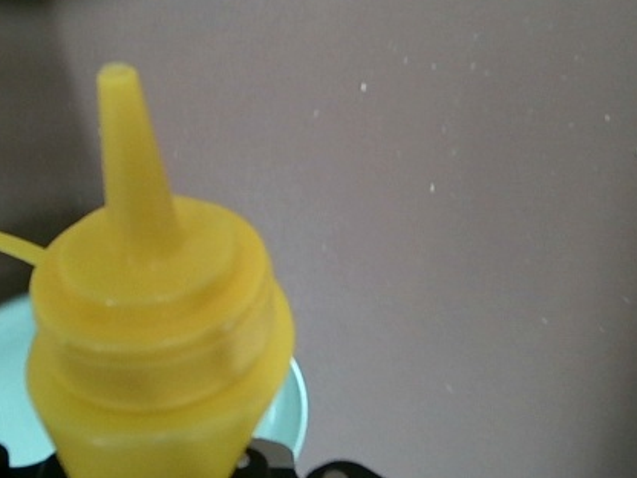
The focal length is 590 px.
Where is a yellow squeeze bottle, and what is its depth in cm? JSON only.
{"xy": [164, 343], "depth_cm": 9.5}
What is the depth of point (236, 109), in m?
0.254
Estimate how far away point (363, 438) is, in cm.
37.2
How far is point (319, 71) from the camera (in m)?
0.255
